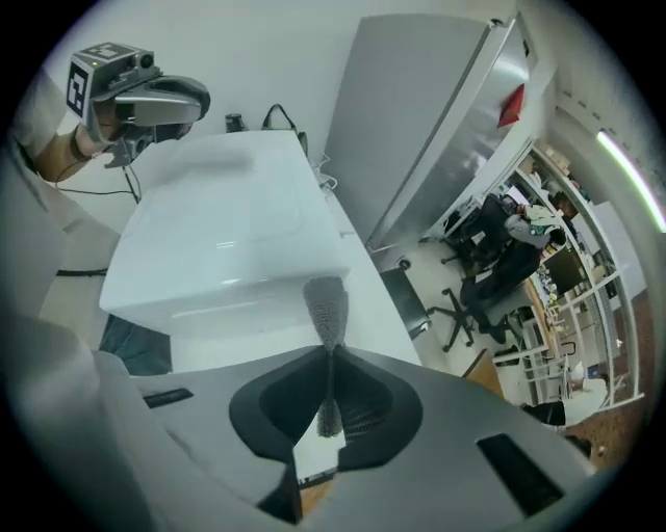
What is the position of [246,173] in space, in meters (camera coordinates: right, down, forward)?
(-0.157, -0.170, 0.241)

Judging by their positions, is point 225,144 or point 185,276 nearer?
point 185,276

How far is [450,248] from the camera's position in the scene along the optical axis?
103.70 inches

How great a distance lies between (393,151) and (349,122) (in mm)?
340

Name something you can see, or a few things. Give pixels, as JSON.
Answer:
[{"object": "white microwave", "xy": [208, 239]}]

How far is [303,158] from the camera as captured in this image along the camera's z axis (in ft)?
1.008

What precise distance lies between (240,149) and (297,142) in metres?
0.144

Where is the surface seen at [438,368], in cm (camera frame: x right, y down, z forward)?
(125.8, 120.9, 145.1)

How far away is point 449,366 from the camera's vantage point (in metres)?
1.481

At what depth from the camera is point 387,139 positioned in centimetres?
50.6

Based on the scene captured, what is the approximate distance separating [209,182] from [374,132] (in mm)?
667

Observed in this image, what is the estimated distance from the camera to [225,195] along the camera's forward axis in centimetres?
20.7

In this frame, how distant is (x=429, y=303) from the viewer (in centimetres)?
188.8

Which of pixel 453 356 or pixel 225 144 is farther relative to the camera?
pixel 453 356

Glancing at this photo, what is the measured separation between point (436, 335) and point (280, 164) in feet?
7.316

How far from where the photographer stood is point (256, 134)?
1.072 ft

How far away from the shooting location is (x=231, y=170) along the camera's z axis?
0.235 metres
